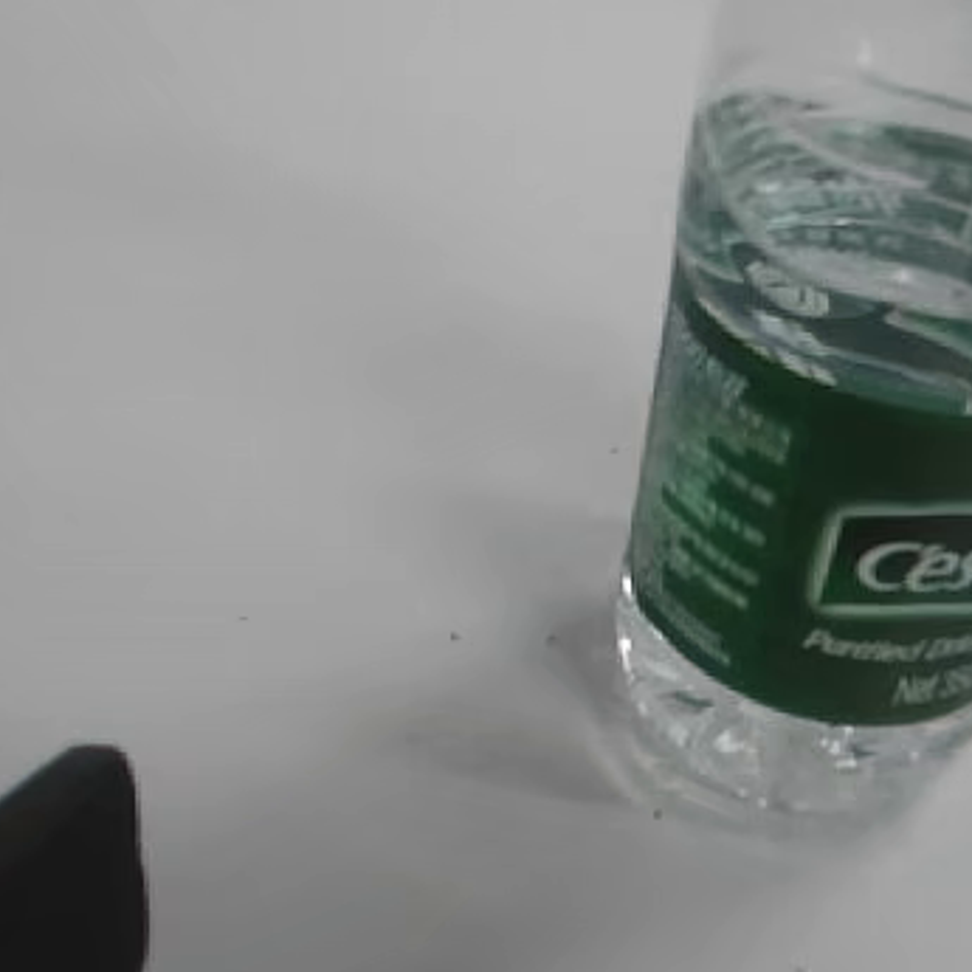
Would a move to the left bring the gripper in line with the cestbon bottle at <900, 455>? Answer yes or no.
no
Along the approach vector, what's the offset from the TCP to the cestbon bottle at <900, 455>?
~2.0 inches
